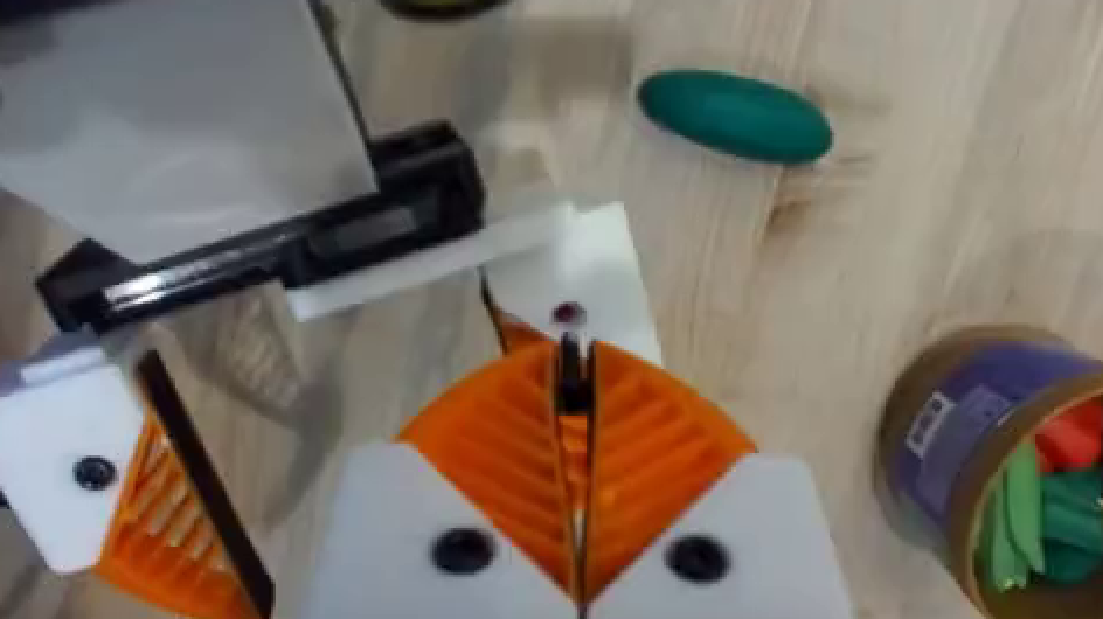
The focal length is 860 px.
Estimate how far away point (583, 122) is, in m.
0.389
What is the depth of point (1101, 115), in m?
0.430
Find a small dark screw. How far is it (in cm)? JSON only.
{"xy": [697, 559], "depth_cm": 12.3}
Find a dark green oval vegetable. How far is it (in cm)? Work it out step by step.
Position in the image: (727, 113)
Opposite edges: (638, 90), (831, 139)
Span in pixels = √((831 − 638)² + (139 − 90)²) = 199 px
Physical span ≈ 8.8 cm
Distance from the camera = focal length × physical span / span in pixels = 860 × 8.8 / 199 = 38.0 cm
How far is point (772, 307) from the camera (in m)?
0.433
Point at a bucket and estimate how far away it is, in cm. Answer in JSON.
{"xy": [999, 377], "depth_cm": 40.0}
